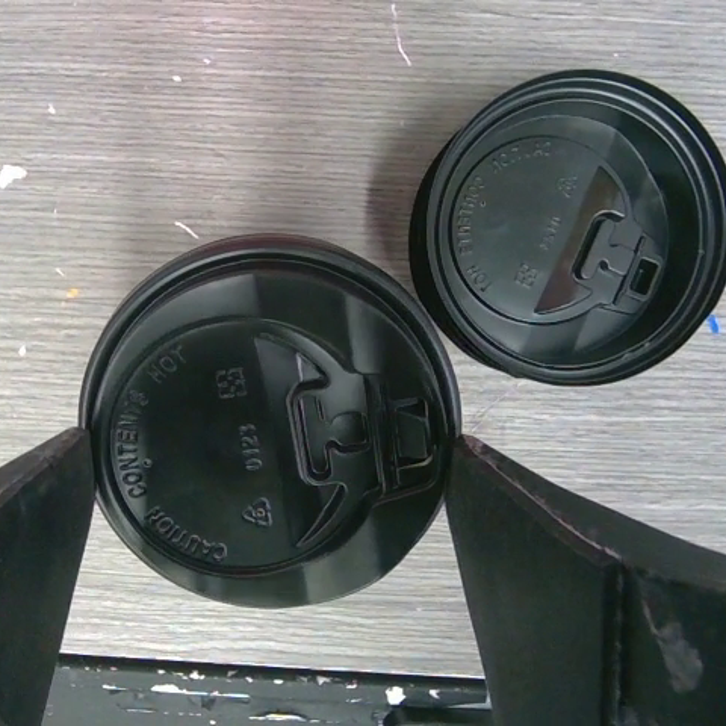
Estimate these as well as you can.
[request] How far are the fingers' ends from the black round lid at (570, 227)? Use centimetres. Leave out the unit.
[reply] 12.5
